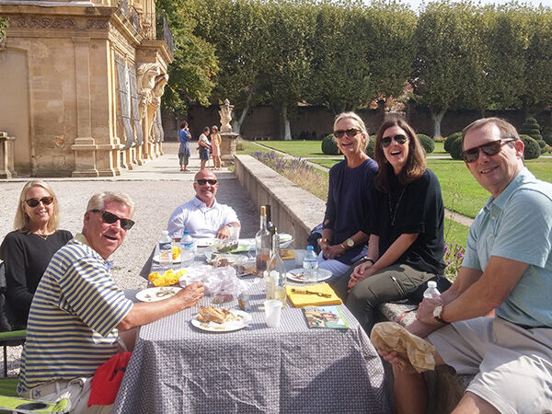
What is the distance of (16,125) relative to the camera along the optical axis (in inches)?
650

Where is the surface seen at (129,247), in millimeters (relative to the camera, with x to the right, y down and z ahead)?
(-2234, 609, 8320)

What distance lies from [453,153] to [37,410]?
23116mm

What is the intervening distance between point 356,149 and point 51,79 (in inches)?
561

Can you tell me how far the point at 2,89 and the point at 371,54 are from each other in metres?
37.0

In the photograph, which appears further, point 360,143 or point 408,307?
point 360,143

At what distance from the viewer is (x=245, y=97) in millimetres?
46656

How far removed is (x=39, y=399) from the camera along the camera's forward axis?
2.69m

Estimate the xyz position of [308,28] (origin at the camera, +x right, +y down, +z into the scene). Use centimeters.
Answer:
(271, -1487, 4541)

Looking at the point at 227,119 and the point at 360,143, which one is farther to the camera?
the point at 227,119

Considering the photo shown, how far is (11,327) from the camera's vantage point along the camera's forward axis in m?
3.67

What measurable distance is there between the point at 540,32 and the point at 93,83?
4407 cm

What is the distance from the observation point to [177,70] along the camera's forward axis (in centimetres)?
3341

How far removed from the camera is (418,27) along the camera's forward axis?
48.1 m

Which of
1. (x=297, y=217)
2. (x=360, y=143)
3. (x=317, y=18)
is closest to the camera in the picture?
(x=360, y=143)

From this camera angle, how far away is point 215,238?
16.4ft

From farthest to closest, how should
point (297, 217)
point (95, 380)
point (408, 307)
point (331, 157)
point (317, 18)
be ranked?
point (317, 18) > point (331, 157) > point (297, 217) > point (408, 307) > point (95, 380)

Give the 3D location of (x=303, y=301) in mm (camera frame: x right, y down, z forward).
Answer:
(151, 526, 3047)

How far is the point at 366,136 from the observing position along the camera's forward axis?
4.74 metres

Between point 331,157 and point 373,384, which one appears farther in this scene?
point 331,157

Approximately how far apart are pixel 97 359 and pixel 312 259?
4.78 feet

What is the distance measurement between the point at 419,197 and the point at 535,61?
5134 centimetres

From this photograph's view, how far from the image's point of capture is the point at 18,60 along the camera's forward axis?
1623 centimetres
